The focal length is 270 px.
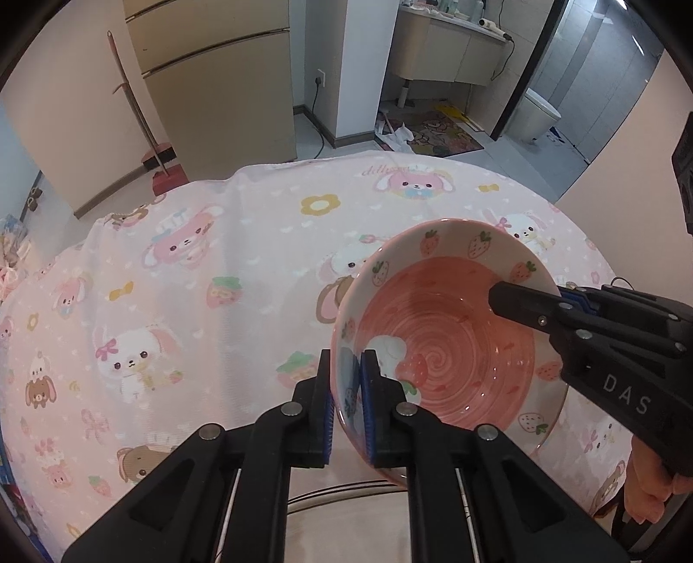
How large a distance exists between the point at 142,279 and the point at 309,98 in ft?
5.004

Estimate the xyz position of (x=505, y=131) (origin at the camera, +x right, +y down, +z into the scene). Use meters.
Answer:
(1.324, -1.301, 1.612)

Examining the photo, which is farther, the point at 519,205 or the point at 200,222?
the point at 519,205

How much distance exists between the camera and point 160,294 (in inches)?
7.16

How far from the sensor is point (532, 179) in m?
1.416

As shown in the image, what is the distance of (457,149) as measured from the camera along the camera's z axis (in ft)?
4.587

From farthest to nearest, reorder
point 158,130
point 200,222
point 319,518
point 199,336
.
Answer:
point 158,130, point 200,222, point 199,336, point 319,518

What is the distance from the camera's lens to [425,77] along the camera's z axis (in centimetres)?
102.3

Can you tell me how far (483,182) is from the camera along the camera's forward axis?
0.265 m

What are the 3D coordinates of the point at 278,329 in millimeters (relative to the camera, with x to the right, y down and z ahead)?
(-47, 28, 182)

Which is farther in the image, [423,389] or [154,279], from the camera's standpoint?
[154,279]

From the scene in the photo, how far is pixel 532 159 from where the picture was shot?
153.7cm

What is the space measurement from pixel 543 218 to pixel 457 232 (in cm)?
25.0

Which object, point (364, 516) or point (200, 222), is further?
point (200, 222)

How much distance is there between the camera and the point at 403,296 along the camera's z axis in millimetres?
142

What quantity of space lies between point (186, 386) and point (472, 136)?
6.704 feet

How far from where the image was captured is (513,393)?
0.120 metres

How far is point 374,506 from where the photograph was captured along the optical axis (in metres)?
0.122

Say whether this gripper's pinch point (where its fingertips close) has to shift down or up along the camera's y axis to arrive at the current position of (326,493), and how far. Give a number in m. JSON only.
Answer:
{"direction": "down", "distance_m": 0.078}

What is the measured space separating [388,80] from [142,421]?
1.979m

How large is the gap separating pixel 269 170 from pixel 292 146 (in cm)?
100.8

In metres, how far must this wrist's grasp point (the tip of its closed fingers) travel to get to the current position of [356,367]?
0.021

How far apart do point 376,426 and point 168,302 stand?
189 millimetres

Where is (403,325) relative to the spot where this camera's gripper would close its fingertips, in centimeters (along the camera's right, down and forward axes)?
(3.3, -1.4, 1.7)

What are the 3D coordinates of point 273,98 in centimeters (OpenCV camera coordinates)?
(-27.6, -73.5, 80.3)

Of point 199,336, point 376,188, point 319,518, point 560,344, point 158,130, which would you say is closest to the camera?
point 560,344

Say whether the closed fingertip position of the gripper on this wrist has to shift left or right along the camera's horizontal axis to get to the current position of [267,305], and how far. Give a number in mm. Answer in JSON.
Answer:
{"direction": "left", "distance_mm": 56}
